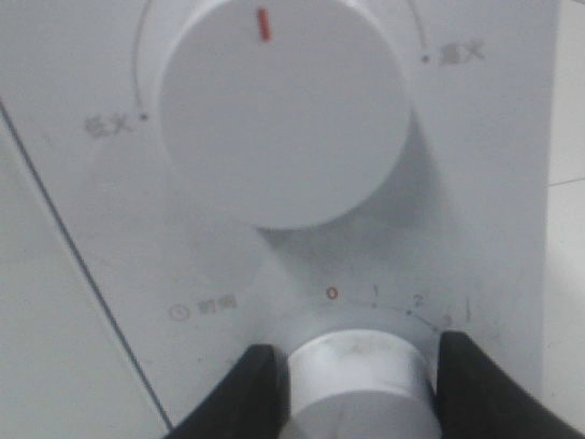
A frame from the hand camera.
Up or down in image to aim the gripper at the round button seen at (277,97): up
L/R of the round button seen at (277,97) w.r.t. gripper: left
